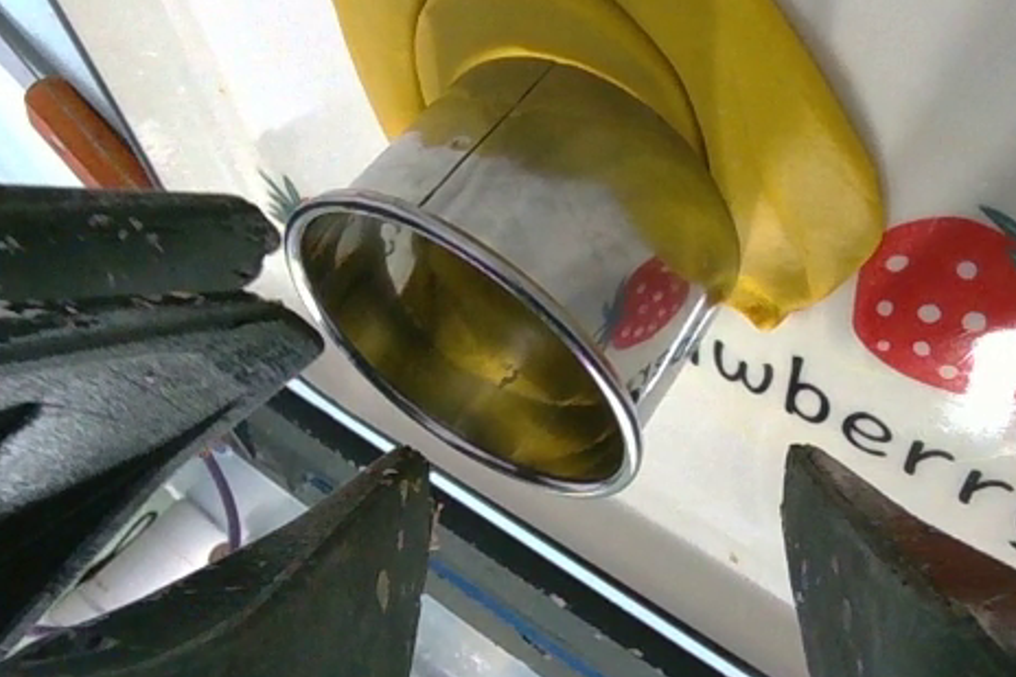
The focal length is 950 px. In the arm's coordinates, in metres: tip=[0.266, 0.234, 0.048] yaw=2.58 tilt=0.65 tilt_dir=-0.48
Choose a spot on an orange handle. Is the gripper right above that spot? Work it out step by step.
Orange handle: at (82, 139)
Where the gripper would land: (606, 458)
Error right in the image ≈ -0.225 m
Error up in the image ≈ -0.067 m (measured in the arm's xy plane; from this camera angle, the point appears above the landing spot)
Image right, in the arm's axes = (cos(yaw), sin(yaw)) = (cos(2.58), sin(2.58)) = (-0.846, 0.533)
Image up, in the arm's axes = (-sin(yaw), cos(yaw)) = (-0.533, -0.846)
Move = error right × image right + error up × image up = -0.225 × (-0.846, 0.533) + (-0.067) × (-0.533, -0.846) = (0.226, -0.063) m
Target = tip + move = (0.266, 0.234) + (0.226, -0.063) = (0.492, 0.171) m
Length of the move = √(0.226² + (-0.063)²) = 0.235 m
Lined up (within 0.02 m)? 0.235 ≥ 0.02, so no
